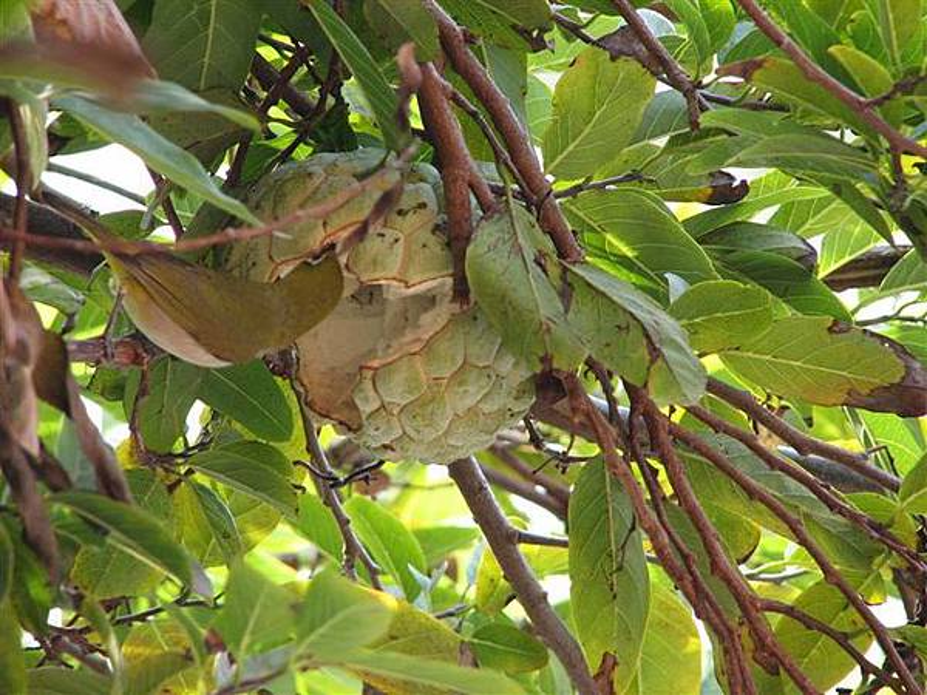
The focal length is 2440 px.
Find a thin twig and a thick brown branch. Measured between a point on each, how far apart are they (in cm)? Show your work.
Thin twig: pixel (328, 490), depth ≈ 96.8 cm
Thick brown branch: pixel (450, 169), depth ≈ 72.7 cm
Gap in the image plane ≈ 12.1 cm
Depth gap = 96.8 - 72.7 = 24.1 cm
Total distance = √(gap in the image plane² + depth gap²) = √(12.1² + 24.1²) = 27.0 cm
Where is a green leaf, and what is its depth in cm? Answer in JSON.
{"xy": [607, 573], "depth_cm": 80.9}
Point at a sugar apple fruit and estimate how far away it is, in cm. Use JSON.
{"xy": [390, 317], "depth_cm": 75.9}
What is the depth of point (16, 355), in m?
0.584
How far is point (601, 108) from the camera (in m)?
0.798
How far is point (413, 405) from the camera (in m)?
0.747
